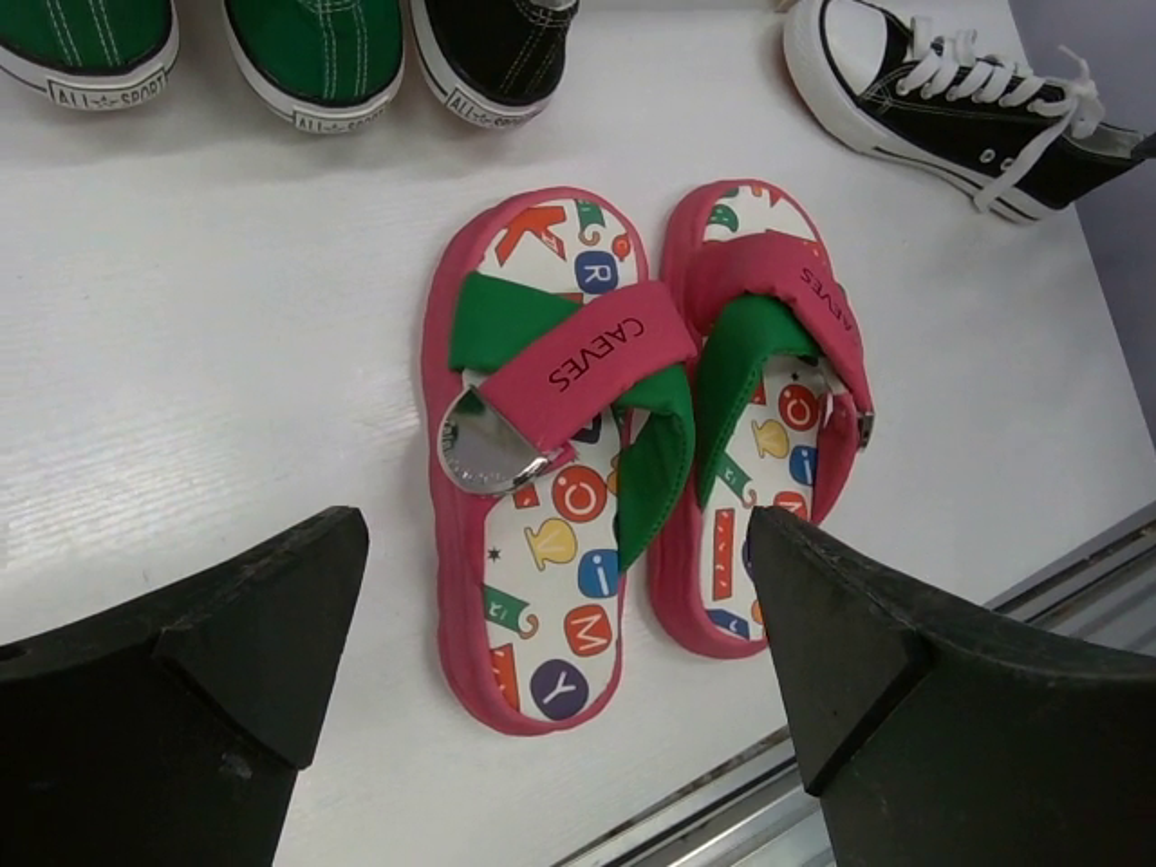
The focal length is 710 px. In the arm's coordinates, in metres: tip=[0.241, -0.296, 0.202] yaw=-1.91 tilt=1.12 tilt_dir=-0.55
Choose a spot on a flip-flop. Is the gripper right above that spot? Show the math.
Flip-flop: at (548, 504)
Going straight down, the gripper lands at: (411, 551)
Gap right in the image ≈ 0.053 m
Gap up in the image ≈ 0.020 m
Image right, in the arm's axes = (cos(yaw), sin(yaw)) = (cos(-1.91), sin(-1.91)) = (-0.333, -0.943)
Image up, in the arm's axes = (-sin(yaw), cos(yaw)) = (0.943, -0.333)
Move = gap right · image right + gap up · image up = 0.053 · (-0.333, -0.943) + 0.020 · (0.943, -0.333) = (0.001, -0.057) m
Goal = tip + move = (0.241, -0.296) + (0.001, -0.057) = (0.242, -0.353) m
Distance to move = √(0.001² + (-0.057)²) = 0.057 m
Lined up (within 0.02 m)? 0.057 ≥ 0.02, so no
